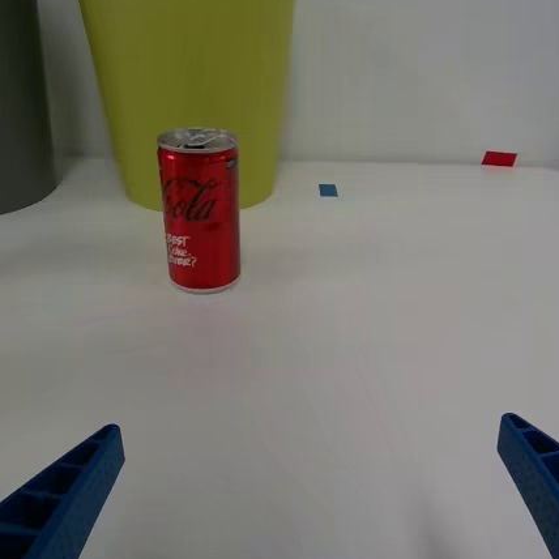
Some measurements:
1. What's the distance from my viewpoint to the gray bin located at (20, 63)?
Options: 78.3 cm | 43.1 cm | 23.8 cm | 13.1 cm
43.1 cm
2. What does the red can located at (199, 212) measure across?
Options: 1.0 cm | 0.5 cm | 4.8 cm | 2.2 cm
4.8 cm
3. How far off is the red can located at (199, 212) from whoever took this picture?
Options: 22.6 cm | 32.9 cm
32.9 cm
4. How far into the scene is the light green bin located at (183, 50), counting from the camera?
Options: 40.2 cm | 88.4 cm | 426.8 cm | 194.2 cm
40.2 cm
